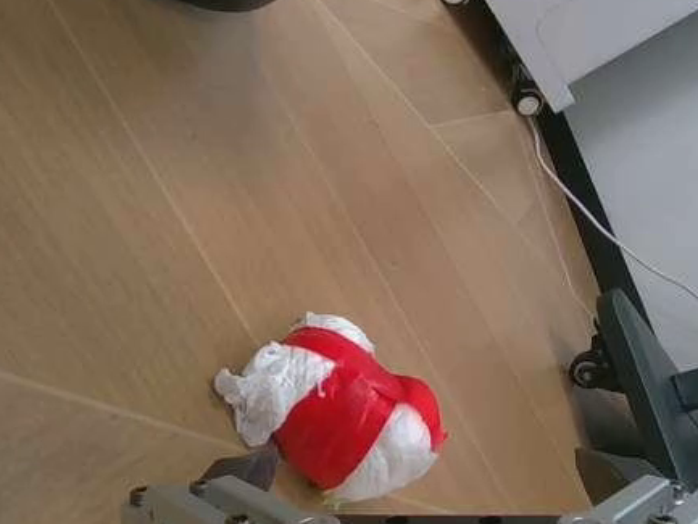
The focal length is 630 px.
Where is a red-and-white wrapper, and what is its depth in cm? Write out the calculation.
Position in the image: (332, 408)
Edges: (259, 350), (416, 480)
Size in pixels = sqrt((416 - 259)^2 + (480 - 350)^2) = 204 px
Real size: about 7.7 cm
Distance from the camera = focal length * real size / size in pixels = 630 * 7.7 / 204 = 23.8 cm
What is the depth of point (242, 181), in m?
0.311
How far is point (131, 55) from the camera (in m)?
0.276
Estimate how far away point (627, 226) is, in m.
1.179
